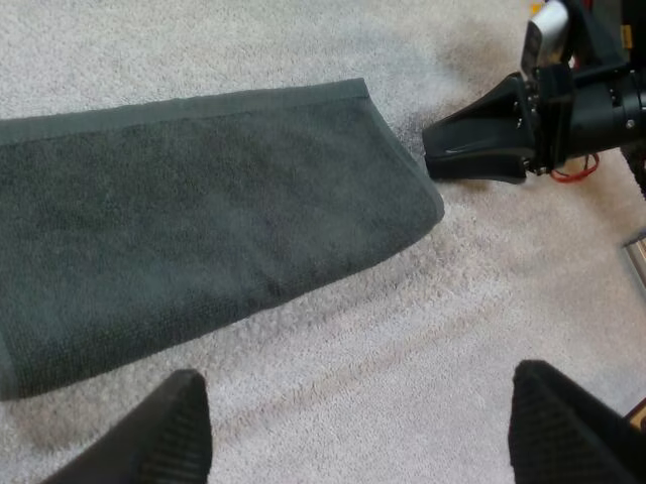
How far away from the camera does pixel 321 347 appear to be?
0.376 metres

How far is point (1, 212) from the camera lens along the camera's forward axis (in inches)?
12.09

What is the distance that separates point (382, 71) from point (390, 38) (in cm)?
3.7

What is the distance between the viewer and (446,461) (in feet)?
1.301

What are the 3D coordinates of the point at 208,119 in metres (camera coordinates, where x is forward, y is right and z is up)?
(0.388, -0.080, 0.084)

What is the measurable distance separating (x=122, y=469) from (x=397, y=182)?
0.395 m

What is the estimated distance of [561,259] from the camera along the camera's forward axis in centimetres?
52.5

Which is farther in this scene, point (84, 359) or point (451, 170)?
point (451, 170)

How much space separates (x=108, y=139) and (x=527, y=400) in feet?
1.019

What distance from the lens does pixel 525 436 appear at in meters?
0.097

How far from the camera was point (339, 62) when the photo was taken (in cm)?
46.6

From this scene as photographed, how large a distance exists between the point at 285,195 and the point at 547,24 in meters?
0.224

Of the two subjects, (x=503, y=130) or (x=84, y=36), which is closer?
(x=84, y=36)

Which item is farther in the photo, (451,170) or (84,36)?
(451,170)

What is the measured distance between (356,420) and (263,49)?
0.259 meters

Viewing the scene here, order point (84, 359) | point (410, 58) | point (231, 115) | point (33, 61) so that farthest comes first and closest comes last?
point (410, 58) > point (231, 115) > point (33, 61) > point (84, 359)

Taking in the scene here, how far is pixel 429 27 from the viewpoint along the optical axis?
53.8cm

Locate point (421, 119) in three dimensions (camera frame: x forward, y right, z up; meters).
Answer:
(0.494, 0.068, 0.107)

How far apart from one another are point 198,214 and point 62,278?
84 millimetres

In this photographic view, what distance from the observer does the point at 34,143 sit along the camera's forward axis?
1.072 ft

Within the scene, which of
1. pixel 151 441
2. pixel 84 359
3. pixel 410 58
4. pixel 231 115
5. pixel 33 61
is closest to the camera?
pixel 151 441

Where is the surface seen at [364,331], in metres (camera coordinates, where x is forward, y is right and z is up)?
(0.396, 0.018, -0.051)

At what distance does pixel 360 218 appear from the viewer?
42.5 centimetres
